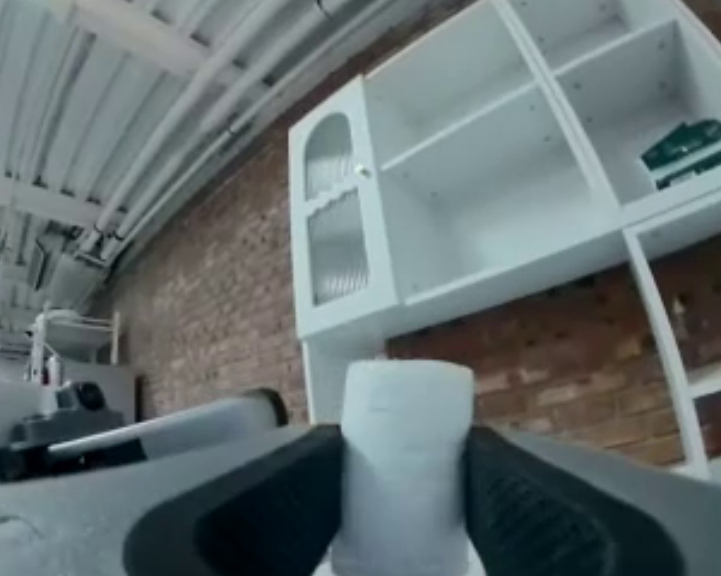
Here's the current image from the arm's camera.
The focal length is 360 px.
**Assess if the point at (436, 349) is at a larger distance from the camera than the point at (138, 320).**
no

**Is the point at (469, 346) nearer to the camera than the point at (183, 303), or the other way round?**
point at (469, 346)

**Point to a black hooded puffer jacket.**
no black hooded puffer jacket in this image

